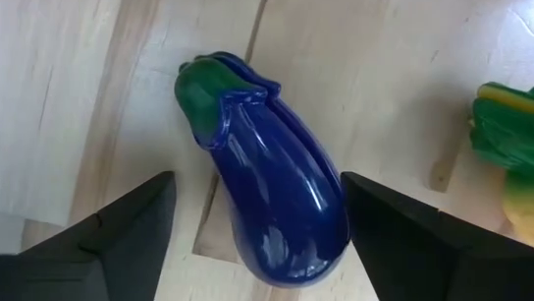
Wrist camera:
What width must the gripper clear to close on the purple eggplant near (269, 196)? Approx. 30mm.
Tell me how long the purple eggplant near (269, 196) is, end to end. Approx. 74mm.
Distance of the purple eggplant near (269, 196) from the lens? Approx. 87mm.
